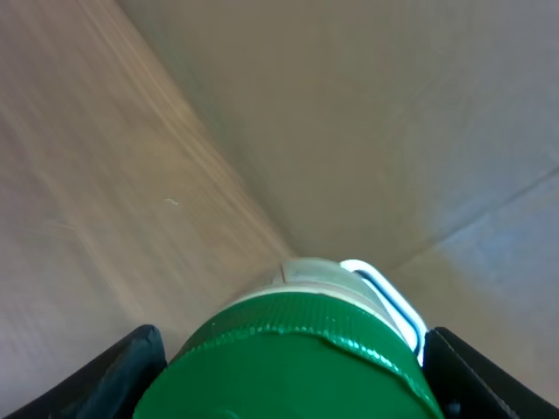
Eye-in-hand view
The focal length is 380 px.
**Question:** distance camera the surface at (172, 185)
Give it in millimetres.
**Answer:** Somewhere near 317 millimetres.

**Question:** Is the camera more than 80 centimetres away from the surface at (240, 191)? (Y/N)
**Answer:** N

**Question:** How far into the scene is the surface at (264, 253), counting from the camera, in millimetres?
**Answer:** Looks like 333 millimetres.

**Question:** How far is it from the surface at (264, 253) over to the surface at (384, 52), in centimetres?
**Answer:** About 18.7 centimetres, straight-line.

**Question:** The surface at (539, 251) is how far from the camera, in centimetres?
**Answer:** That's 23.5 centimetres.

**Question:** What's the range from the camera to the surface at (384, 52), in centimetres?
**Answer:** I'd say 26.9 centimetres.

